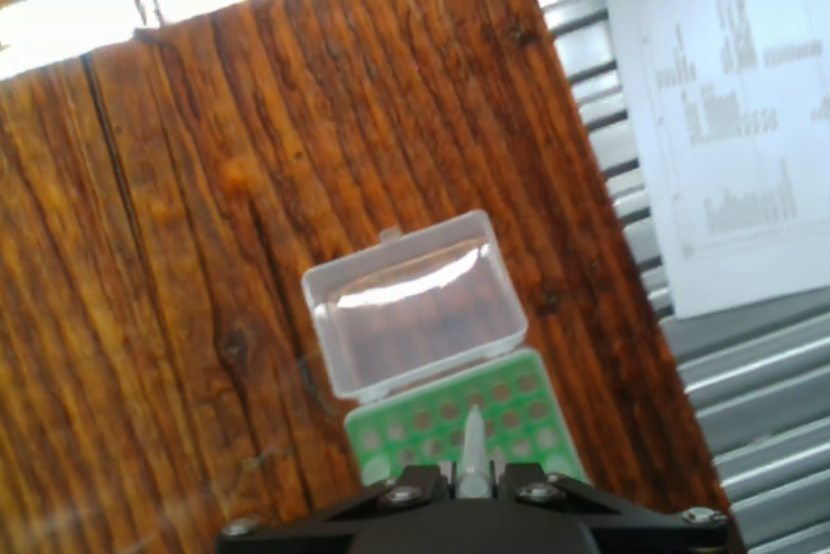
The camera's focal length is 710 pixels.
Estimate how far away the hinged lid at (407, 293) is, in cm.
46.9
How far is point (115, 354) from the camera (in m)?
0.551
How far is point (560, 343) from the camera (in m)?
0.554
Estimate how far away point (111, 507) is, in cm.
55.3
